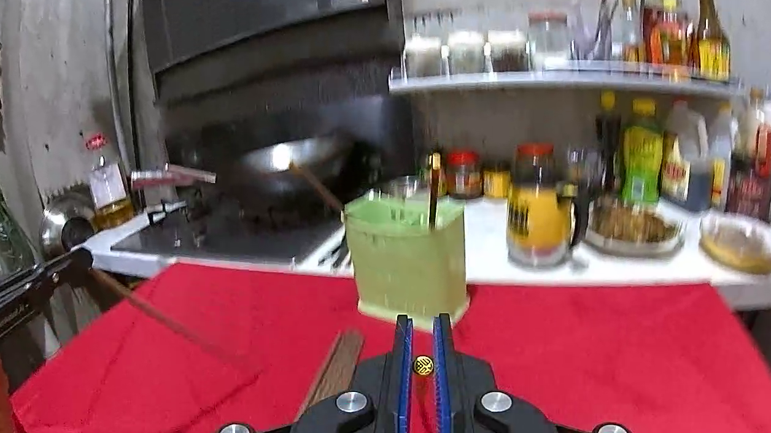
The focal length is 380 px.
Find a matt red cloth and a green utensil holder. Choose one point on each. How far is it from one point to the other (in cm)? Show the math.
Matt red cloth: at (663, 362), depth ~ 33.2 cm
Green utensil holder: at (407, 265), depth ~ 43.1 cm
Offset in the image plane ~ 29.6 cm
Depth offset = 43.1 - 33.2 = 9.9 cm
Total distance = sqrt(offset in the image plane**2 + depth offset**2) = sqrt(29.6**2 + 9.9**2) = 31.2 cm
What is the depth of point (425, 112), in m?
0.902
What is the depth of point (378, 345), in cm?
43.1
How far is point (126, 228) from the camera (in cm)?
102.1
